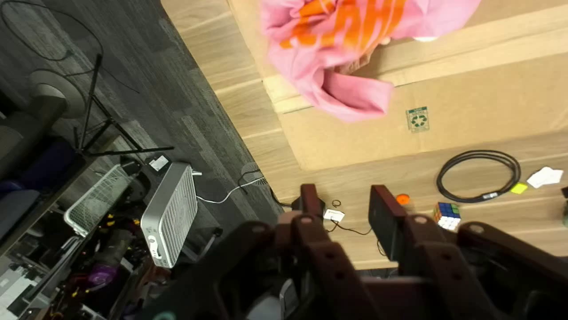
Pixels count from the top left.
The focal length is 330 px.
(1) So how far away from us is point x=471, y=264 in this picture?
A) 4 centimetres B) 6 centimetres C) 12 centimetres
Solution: C
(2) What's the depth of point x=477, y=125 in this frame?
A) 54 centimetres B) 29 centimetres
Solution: A
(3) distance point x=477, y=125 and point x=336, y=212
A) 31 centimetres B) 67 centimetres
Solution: B
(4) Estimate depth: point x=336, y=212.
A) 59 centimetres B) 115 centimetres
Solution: B
